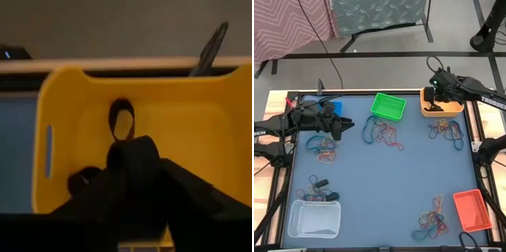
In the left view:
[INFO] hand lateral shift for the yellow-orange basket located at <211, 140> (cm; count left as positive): -8.8
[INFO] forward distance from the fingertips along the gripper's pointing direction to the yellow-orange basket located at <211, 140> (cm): 13.2
